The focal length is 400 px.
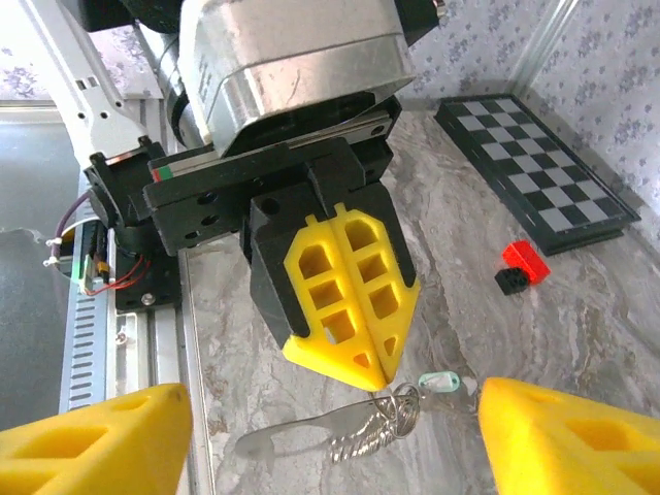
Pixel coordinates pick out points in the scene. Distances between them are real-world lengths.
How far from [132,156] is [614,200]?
28.14 inches

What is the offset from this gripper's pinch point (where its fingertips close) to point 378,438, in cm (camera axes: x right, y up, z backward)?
(4.8, -16.0, -31.8)

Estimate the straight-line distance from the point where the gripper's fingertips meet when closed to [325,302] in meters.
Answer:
0.05

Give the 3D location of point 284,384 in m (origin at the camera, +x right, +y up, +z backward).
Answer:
(-0.050, -0.145, -0.429)

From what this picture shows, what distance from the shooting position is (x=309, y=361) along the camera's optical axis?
0.453ft

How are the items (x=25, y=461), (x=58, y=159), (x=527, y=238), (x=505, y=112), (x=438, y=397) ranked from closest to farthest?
(x=25, y=461) → (x=438, y=397) → (x=58, y=159) → (x=527, y=238) → (x=505, y=112)

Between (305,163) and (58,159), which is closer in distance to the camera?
(305,163)

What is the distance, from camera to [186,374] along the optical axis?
419 mm

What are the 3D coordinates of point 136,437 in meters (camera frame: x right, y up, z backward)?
(-0.034, -0.034, -0.070)

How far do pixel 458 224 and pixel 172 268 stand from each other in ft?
1.36

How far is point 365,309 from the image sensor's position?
0.14 m

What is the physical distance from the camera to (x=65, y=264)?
473 mm

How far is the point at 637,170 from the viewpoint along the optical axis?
68.4 cm

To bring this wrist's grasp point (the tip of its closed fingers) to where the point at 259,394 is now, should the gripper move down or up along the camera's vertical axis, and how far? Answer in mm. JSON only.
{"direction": "down", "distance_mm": 117}

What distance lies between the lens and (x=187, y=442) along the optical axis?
0.308 feet

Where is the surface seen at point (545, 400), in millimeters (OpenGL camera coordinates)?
(42, -30, -79)

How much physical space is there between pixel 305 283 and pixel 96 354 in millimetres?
384

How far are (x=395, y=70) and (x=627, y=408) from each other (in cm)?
57.0

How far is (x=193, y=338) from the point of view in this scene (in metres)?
0.44

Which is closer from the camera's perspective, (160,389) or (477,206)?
(160,389)

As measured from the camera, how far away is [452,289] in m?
0.54

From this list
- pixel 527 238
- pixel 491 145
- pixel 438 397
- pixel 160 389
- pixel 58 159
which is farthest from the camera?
pixel 491 145

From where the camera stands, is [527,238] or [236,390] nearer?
[236,390]

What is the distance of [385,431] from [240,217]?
13.53 inches

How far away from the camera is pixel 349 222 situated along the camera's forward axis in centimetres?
13.8

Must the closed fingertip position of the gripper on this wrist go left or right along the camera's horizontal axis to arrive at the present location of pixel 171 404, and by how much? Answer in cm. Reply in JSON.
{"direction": "left", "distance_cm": 3.5}

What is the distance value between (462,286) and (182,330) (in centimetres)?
36.2
